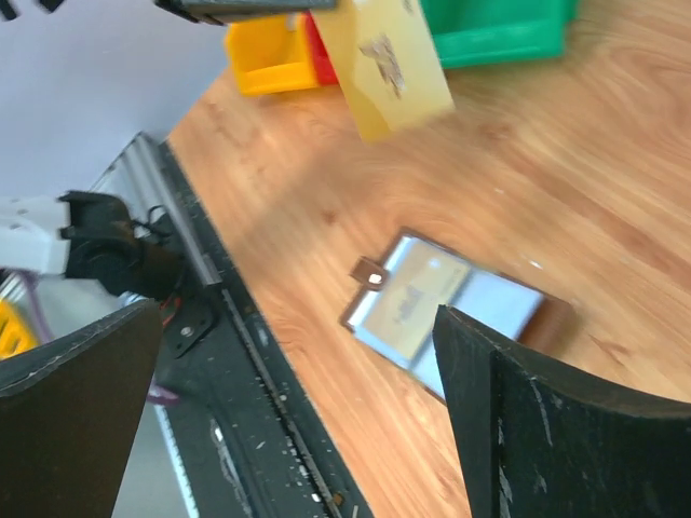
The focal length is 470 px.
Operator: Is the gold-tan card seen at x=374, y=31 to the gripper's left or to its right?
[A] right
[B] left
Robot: [A] right
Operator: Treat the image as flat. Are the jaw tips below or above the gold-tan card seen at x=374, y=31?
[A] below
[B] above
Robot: [A] below
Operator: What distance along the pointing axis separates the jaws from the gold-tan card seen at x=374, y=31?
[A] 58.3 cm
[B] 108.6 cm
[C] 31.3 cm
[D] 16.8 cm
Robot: [D] 16.8 cm
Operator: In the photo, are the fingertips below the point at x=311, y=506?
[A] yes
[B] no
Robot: [B] no
